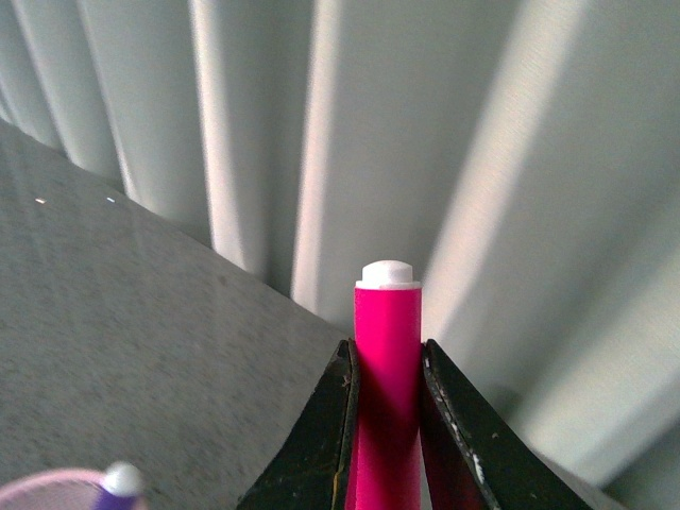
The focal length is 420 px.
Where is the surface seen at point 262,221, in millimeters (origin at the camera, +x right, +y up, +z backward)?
(-81, 40, -444)

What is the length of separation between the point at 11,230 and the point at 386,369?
53.7 cm

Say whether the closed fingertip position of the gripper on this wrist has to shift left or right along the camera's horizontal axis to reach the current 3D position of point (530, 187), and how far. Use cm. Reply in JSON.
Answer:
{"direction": "right", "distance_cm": 10.6}

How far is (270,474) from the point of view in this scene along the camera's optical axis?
6.1cm

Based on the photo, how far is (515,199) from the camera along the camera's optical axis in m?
0.26

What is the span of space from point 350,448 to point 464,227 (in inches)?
8.96

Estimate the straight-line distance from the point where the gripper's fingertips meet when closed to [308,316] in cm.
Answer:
33.0

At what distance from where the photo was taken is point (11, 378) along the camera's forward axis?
0.33m

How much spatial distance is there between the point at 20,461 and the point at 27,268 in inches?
8.57

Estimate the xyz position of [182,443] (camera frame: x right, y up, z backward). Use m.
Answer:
(-0.116, -0.134, -0.308)

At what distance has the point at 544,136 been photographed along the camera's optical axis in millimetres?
228

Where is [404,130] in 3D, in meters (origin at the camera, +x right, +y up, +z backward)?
(0.045, 0.092, -0.300)

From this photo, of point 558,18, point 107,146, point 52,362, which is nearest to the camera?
point 558,18

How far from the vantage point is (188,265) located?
0.46 metres

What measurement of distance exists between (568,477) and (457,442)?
0.33 metres

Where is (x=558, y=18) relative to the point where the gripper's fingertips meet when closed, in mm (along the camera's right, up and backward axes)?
(89, 130, -87)

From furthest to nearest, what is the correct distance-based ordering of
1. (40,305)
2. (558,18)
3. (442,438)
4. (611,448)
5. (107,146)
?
(107,146) > (40,305) > (611,448) > (558,18) > (442,438)

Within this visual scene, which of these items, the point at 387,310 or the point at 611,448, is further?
the point at 611,448

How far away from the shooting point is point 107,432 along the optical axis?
305mm

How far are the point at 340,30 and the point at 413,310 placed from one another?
0.21 m

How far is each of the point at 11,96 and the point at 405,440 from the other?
28.51 inches

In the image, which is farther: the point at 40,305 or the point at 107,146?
the point at 107,146

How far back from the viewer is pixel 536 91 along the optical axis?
0.21 meters

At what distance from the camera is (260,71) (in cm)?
34.5

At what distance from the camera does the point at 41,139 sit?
61.2cm

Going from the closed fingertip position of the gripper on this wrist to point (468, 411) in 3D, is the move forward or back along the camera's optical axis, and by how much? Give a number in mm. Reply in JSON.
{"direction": "back", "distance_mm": 27}

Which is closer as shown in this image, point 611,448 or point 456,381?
point 456,381
